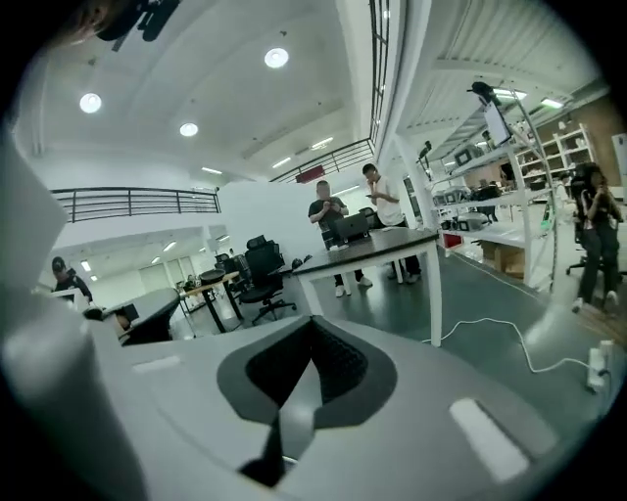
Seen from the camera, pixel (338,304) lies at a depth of 5.9 feet.
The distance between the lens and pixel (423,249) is 2.0 feet.
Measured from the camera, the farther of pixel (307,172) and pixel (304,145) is pixel (304,145).
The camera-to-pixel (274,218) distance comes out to 13.4 feet.
